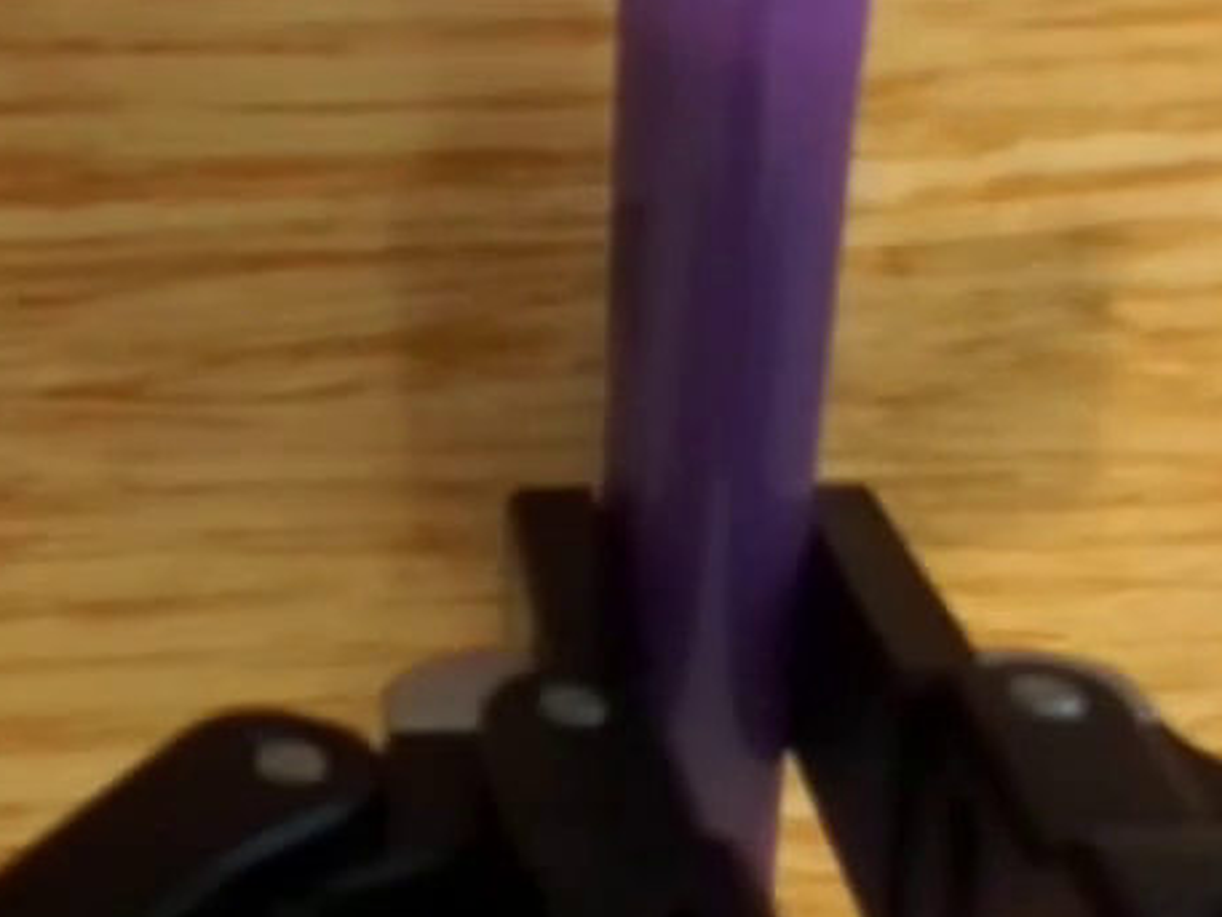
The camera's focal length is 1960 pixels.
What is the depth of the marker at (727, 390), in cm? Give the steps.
Real size ≈ 1.6 cm
Opposite edges: (609, 383), (823, 397)
Size in pixels = √((823 − 609)² + (397 − 383)²) = 214 px
Distance from the camera = focal length × real size / size in pixels = 1960 × 1.6 / 214 = 14.7 cm
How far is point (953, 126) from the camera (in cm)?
18.0
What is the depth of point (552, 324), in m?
0.177
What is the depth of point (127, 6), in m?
0.161
